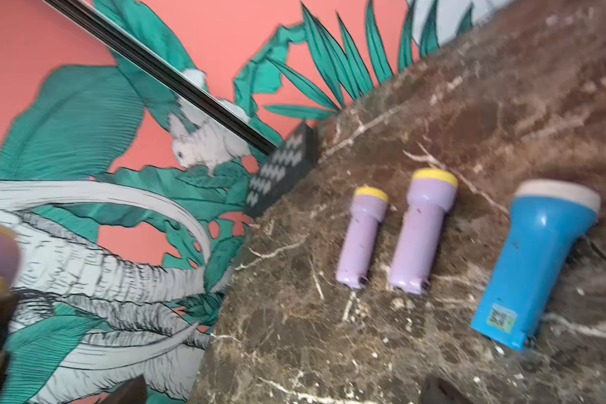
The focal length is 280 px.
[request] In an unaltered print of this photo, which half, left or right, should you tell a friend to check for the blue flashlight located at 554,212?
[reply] Right.
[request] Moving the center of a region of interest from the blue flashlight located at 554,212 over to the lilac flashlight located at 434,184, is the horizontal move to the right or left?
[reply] Left.
